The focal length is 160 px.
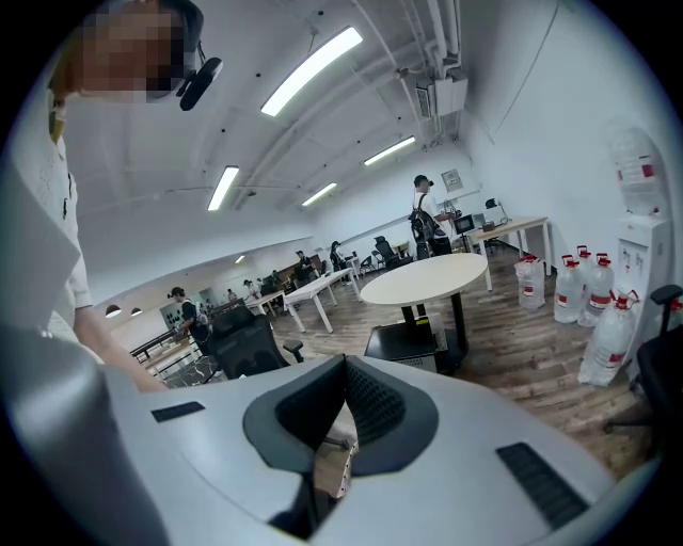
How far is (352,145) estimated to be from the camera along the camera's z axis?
11.893ft

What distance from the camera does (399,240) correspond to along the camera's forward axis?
18.606 ft

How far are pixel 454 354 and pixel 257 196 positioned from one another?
5.95 m

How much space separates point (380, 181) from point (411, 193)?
118.9 cm

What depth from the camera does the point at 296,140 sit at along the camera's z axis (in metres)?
2.70

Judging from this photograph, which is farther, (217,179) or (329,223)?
(329,223)

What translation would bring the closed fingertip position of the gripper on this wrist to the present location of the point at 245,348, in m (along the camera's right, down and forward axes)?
(-0.789, 0.546, 1.022)

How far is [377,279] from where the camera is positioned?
1.68 m

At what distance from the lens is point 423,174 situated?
174.78 inches

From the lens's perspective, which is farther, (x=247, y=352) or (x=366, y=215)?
(x=366, y=215)

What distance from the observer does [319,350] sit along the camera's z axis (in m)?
2.33

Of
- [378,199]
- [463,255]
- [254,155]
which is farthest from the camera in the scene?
[378,199]

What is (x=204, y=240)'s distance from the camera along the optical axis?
136.88 inches

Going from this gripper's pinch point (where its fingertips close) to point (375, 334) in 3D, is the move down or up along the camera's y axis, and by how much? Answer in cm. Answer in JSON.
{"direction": "down", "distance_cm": 41.5}

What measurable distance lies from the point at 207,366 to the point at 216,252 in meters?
3.77

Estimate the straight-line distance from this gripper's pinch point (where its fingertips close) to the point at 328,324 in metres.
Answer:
2.79

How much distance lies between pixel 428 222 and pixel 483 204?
13.729 feet

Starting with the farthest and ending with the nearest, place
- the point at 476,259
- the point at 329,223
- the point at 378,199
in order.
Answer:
the point at 329,223, the point at 378,199, the point at 476,259

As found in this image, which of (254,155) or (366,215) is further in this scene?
(366,215)

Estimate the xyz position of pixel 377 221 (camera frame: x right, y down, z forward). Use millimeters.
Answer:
(1288, -2041, 5776)

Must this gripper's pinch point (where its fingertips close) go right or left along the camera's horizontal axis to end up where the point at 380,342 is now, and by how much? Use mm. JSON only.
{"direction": "right", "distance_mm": 274}

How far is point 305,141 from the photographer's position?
3001 millimetres

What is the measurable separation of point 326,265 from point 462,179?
6.19 m

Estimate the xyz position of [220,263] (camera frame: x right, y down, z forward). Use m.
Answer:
(-4.952, -0.462, 5.524)

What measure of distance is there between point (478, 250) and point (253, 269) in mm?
8163

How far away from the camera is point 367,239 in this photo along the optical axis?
626.8 centimetres

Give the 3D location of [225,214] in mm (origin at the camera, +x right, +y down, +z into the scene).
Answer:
(-3546, -1832, 4028)
